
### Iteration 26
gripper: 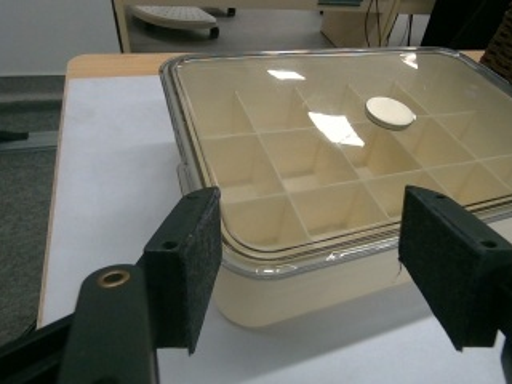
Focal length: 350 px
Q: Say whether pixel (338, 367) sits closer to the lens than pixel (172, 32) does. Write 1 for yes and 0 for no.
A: 1
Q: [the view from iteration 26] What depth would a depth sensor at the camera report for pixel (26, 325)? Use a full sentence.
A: From where the picture was taken, pixel (26, 325) is about 31.5 inches away.
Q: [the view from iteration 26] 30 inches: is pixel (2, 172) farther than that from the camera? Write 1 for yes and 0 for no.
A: 1

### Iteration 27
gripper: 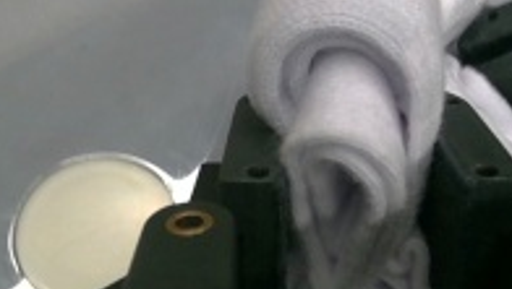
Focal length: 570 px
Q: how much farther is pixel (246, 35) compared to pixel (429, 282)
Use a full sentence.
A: The depth of pixel (246, 35) minus the depth of pixel (429, 282) comes out to 3.3 inches.
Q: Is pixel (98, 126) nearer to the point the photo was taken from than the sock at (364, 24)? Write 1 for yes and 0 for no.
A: 0
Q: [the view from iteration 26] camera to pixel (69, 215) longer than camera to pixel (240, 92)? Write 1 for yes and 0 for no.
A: 0
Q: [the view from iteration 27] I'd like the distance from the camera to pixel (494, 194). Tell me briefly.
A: The camera sees pixel (494, 194) at a depth of 2.8 inches.

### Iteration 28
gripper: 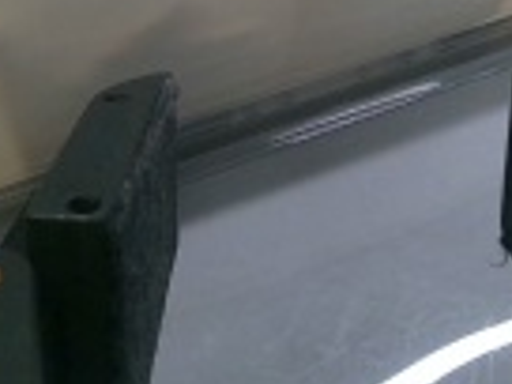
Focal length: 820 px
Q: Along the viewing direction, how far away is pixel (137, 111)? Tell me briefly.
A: The camera is separated from pixel (137, 111) by 3.5 inches.
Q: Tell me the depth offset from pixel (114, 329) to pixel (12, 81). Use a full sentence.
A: The camera's distance to pixel (12, 81) is greater than its distance to pixel (114, 329) by 2.5 inches.
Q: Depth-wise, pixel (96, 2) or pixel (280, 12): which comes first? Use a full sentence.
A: Between pixel (96, 2) and pixel (280, 12), the one closer to the camera is pixel (96, 2).
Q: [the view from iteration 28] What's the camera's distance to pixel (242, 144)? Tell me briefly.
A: The distance between the lens and pixel (242, 144) is 7.0 inches.
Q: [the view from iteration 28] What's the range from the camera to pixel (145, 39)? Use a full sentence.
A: As far as I can tell, pixel (145, 39) is 5.6 inches from the camera.
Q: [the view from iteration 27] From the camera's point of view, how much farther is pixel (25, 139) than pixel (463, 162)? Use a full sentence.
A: Behind pixel (463, 162), at a greater camera distance, sits pixel (25, 139), by 2.6 inches.
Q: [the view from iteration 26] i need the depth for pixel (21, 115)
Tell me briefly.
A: Pixel (21, 115) appears at a camera distance of 50.3 inches.
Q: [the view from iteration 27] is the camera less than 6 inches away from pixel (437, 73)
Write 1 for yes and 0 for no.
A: 1
